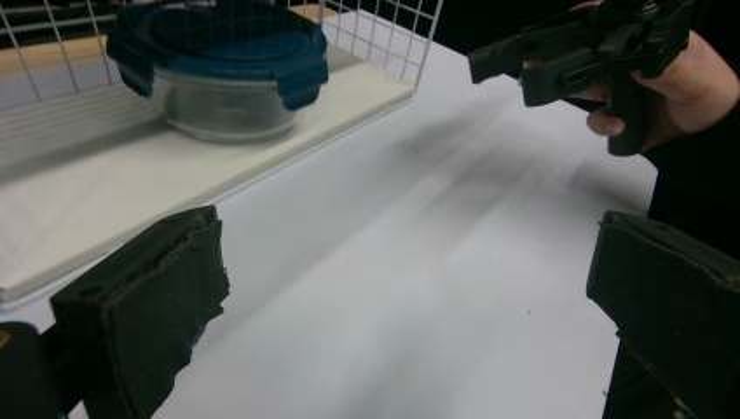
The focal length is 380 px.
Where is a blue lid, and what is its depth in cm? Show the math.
Location: (238, 39)
Endpoints: (109, 39), (325, 59)
Size in pixels = sqrt((325 - 109)^2 + (59 - 39)^2) = 217 px
Actual size ≈ 14.6 cm
Distance = focal length * actual size / size in pixels = 380 * 14.6 / 217 = 25.6 cm
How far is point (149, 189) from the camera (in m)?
0.242
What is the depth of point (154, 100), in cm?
27.0
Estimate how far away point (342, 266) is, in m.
0.247
